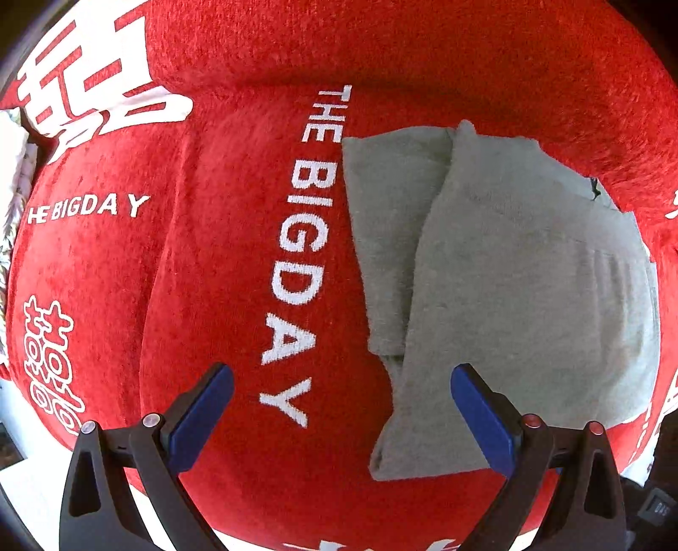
How far does the camera sit from the spot at [386, 237] in cm?
16.3
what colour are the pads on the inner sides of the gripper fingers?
dark blue
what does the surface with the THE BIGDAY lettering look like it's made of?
It looks like a soft, fuzzy fabric, similar to terry or plush.
Is pixel [192, 220] nearer to the point the photo was taken from than pixel [468, 310]?
No.
what depth is the red cover at [212, 297] at
Answer in cm.
17.1
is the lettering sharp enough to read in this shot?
Yes, the large lettering is clear and in focus enough to read.
Next, the distance between pixel [355, 381] and the red cover at [212, 297]. Answer in cm.
11.4
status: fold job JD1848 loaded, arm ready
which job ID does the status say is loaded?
JD1848
